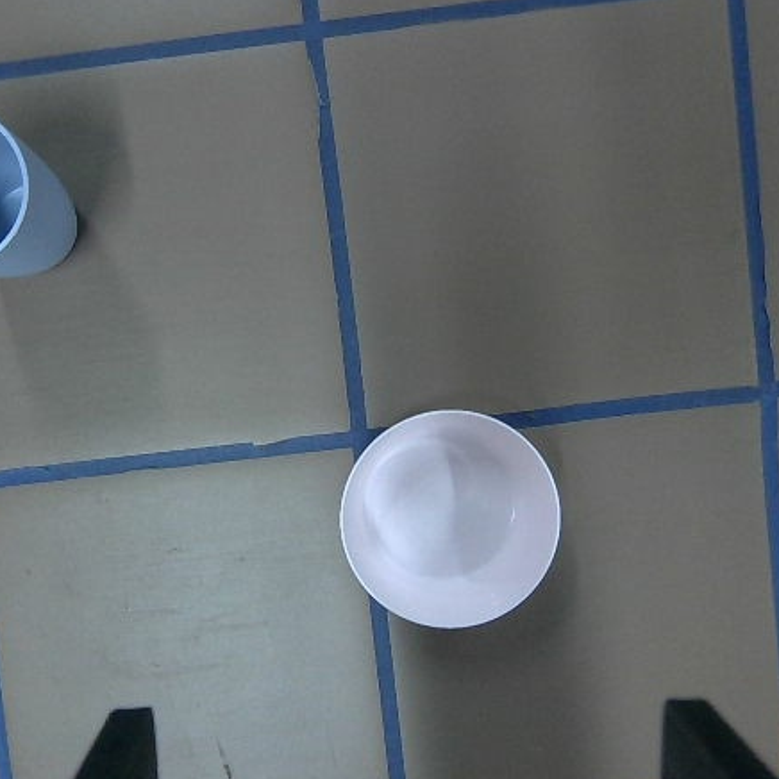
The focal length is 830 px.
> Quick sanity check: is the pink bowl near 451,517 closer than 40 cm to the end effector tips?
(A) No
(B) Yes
B
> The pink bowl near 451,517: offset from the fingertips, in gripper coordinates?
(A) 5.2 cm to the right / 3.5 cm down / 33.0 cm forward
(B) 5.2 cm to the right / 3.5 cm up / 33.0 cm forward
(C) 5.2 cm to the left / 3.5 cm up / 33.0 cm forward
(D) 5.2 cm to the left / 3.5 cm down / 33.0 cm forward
A
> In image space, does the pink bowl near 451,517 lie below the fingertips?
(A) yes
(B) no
B
